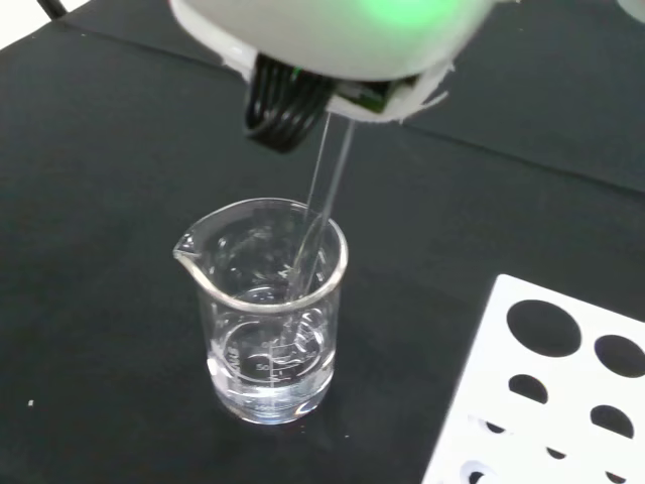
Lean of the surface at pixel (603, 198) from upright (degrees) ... 90
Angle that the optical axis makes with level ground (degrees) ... 45
